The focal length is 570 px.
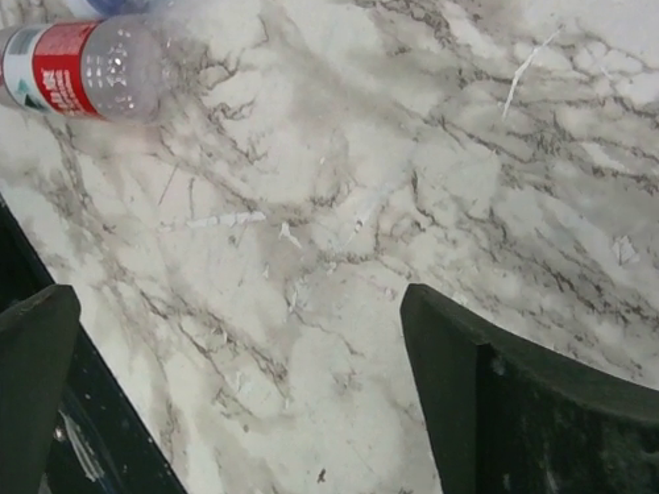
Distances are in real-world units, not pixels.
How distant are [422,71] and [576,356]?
0.14m

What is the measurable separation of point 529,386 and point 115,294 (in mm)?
356

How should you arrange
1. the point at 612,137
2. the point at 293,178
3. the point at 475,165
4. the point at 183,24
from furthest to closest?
the point at 183,24, the point at 293,178, the point at 475,165, the point at 612,137

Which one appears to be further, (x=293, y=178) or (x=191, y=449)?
(x=191, y=449)

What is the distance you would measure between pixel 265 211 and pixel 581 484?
26.3 cm

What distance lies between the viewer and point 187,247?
35.4 centimetres

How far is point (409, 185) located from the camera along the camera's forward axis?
0.28 metres

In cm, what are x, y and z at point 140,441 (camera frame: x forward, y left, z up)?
(38.3, 13.0, -13.3)

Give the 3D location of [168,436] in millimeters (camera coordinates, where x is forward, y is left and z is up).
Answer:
(367, 106, -124)

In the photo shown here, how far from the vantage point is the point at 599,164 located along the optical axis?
0.781ft

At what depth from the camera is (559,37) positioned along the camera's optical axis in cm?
24.3

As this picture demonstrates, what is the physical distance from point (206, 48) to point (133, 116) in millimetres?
63

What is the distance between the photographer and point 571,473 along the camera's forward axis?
74 mm

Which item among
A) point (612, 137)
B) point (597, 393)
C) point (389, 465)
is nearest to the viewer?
point (597, 393)

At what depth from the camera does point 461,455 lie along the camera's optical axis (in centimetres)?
11.2

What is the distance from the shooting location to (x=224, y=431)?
342 mm

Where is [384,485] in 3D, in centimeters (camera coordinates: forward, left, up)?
(29.0, -2.6, -11.7)

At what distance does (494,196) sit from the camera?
0.26 m

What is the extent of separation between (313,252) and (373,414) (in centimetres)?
8.7

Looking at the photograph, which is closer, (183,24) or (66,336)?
(66,336)

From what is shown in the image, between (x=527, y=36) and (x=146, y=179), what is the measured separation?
0.24 meters

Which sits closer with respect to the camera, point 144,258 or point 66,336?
point 66,336

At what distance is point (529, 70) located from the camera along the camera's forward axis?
250 mm
